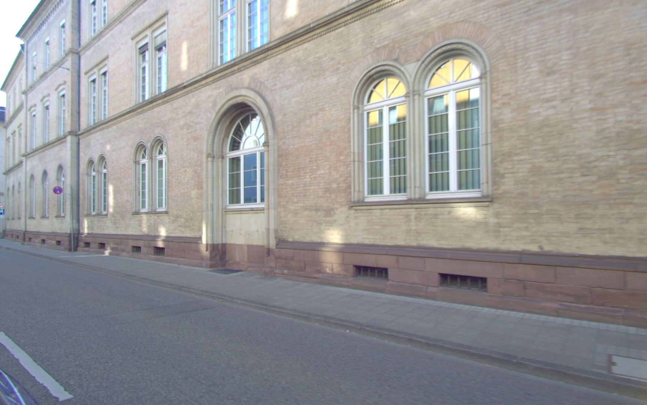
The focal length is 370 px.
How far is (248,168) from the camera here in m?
11.0

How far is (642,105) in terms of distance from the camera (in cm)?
512

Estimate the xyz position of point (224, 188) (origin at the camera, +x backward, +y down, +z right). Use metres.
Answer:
(-11.43, -0.43, -3.11)

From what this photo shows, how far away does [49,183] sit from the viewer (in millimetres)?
20914

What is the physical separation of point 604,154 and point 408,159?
336 cm

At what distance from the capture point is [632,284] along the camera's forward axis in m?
5.04

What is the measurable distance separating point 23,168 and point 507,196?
2961 cm

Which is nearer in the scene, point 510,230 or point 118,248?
point 510,230

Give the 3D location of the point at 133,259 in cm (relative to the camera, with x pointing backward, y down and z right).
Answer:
(-1337, 205, -703)

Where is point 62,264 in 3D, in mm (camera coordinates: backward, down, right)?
(-12823, 2165, -9355)

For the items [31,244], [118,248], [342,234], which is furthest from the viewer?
[31,244]

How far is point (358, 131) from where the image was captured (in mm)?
7962

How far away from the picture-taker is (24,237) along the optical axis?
2379 cm

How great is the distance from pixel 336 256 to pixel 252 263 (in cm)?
345

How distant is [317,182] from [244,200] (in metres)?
3.25

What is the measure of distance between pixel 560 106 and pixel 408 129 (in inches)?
98.9

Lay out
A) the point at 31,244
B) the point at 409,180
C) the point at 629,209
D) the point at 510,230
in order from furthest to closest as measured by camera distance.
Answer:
the point at 31,244, the point at 409,180, the point at 510,230, the point at 629,209

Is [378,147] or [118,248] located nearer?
[378,147]

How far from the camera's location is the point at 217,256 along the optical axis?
11244 mm

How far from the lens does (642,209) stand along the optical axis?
5.11 m

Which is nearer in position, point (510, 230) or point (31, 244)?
point (510, 230)

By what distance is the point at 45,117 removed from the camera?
22082 mm

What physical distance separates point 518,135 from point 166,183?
11.1 metres
